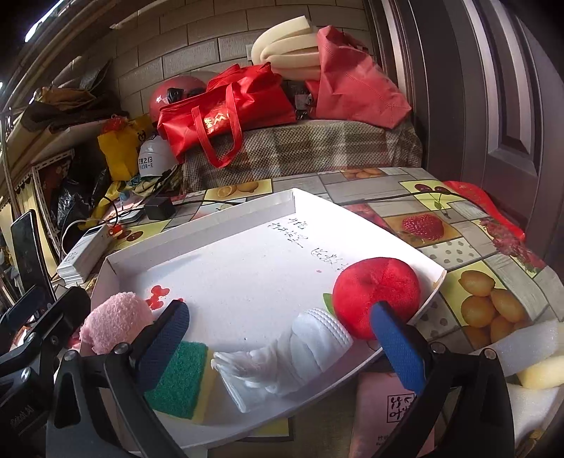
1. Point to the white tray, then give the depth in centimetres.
column 246, row 247, 27.5 centimetres
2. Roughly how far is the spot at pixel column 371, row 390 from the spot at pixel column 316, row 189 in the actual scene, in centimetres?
36.2
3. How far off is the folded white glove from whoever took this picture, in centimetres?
11.3
